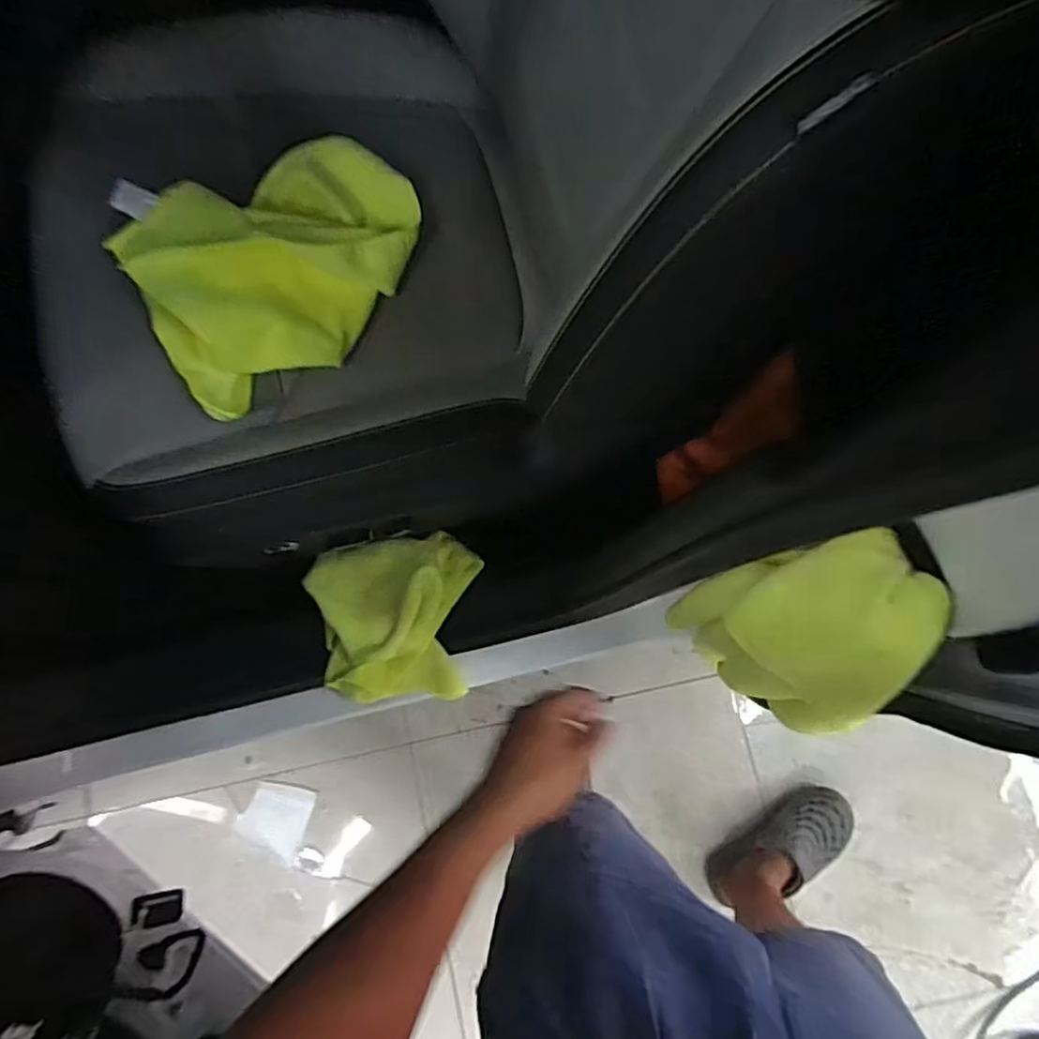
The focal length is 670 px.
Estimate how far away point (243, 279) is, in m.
0.59
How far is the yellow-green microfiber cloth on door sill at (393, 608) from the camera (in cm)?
80.5
